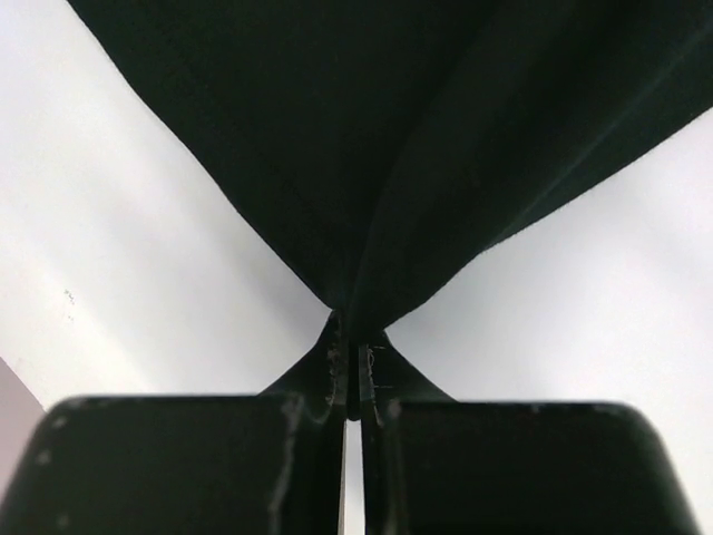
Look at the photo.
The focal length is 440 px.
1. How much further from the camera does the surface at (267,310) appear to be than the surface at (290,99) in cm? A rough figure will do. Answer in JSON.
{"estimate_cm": 3}
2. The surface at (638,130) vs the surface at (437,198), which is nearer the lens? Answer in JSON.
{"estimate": "surface at (638,130)"}
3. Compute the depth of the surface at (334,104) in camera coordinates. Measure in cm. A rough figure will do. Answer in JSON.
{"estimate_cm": 14}
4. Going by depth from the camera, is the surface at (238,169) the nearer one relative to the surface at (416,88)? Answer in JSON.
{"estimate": false}
